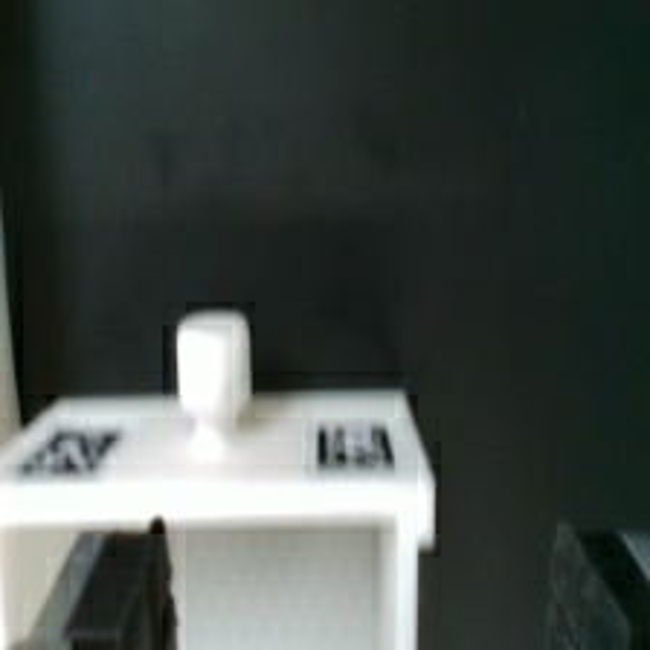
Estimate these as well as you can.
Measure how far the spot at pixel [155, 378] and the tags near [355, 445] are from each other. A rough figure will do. 3 inches.
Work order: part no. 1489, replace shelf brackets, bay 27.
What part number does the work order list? The work order lists part number 1489.
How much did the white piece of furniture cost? I can't tell its price from a photo.
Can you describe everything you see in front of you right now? A white goblet-shaped object stands on a white table or open-fronted unit, with a black-and-white printed marker on either side of it. The background is a plain dark surface, and two dark gripper fingers show at the lower edge of the view. The picture is quite blurry.
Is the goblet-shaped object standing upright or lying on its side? It is standing upright.
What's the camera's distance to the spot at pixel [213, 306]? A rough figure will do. 6 inches.
